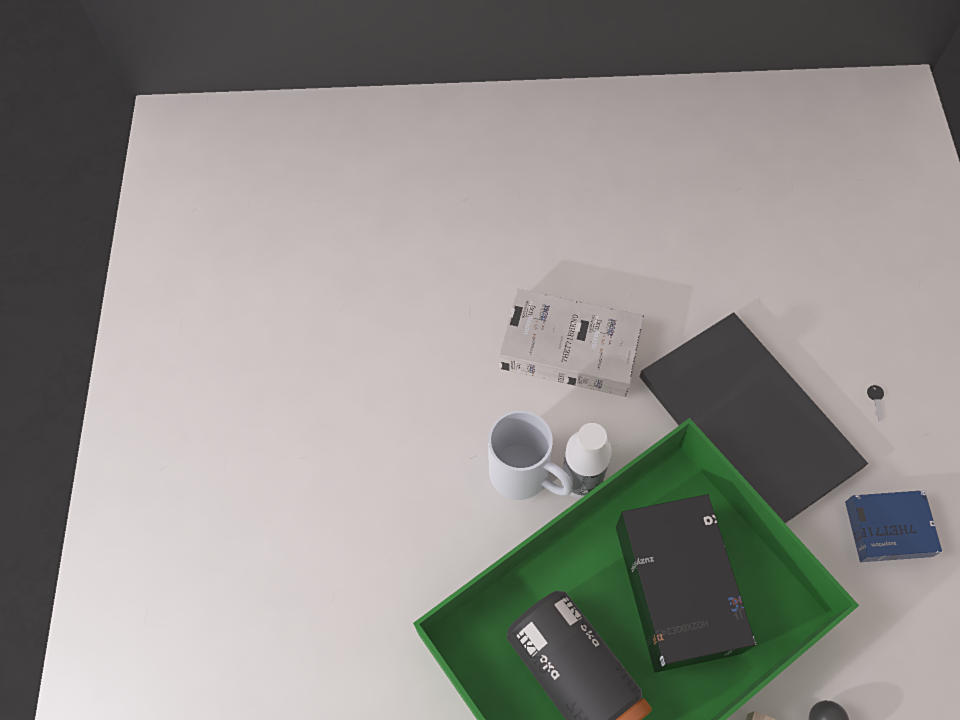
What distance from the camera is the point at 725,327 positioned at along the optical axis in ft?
3.818

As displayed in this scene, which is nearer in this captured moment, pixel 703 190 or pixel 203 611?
pixel 203 611

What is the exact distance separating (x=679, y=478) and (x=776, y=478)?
11.0 cm

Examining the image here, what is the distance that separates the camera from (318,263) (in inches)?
48.78

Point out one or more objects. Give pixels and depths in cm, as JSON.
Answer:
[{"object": "box", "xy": [893, 526], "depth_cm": 104.4}]

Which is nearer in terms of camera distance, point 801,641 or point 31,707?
point 801,641

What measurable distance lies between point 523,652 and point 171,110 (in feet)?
3.008

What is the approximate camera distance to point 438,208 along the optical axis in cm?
127.3

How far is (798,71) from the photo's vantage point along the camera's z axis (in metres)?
1.365

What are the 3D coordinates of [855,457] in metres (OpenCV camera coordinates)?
(0.438, 0.114, 1.087)

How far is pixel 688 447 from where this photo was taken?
109.3 centimetres

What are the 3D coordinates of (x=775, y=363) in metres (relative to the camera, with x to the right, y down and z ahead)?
(0.361, 0.004, 1.141)

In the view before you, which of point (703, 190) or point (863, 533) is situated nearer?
point (863, 533)

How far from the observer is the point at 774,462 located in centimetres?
108.6

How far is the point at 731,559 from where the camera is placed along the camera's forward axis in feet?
3.463

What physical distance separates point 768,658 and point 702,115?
747 millimetres

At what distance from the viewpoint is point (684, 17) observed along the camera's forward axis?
1269 mm

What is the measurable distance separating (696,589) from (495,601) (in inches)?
8.70
